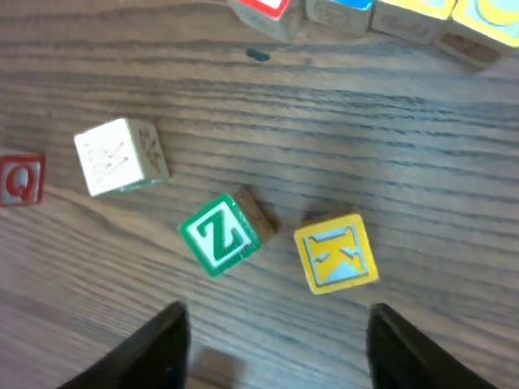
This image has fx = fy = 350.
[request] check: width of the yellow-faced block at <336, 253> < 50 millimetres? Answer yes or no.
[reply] yes
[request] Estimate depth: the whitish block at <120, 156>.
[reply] 164 millimetres
